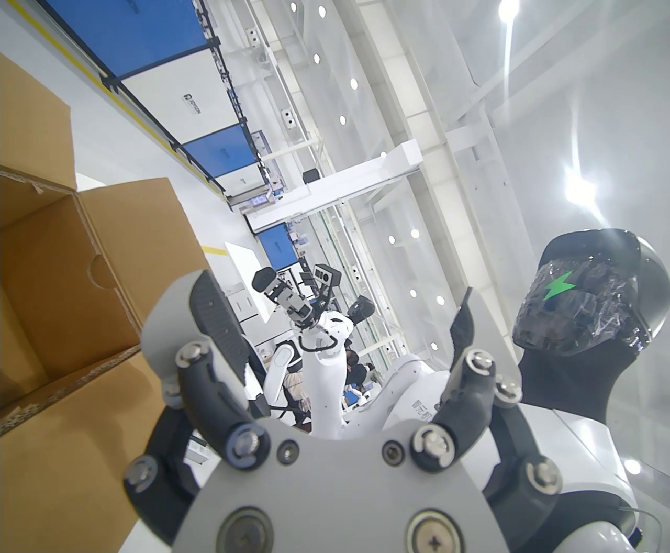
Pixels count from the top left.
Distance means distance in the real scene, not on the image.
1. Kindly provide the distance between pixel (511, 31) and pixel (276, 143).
~4.797 m
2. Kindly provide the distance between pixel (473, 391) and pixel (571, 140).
~4.939 m
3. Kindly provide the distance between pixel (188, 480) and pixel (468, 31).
~5.644 m
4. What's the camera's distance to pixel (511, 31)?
~3.146 m
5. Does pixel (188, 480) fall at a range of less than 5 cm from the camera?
no
